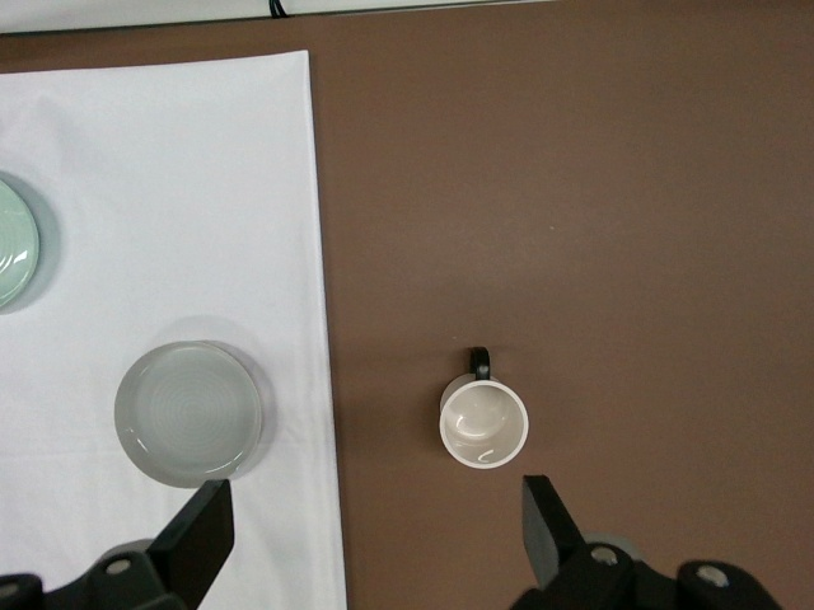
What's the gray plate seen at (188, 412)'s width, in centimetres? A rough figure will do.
19 centimetres.
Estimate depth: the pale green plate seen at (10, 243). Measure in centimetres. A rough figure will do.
61 centimetres.
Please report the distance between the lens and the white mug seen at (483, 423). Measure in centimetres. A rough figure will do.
60 centimetres.
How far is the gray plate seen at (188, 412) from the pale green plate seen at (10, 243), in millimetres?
307 millimetres.
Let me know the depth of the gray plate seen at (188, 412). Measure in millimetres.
612 millimetres.
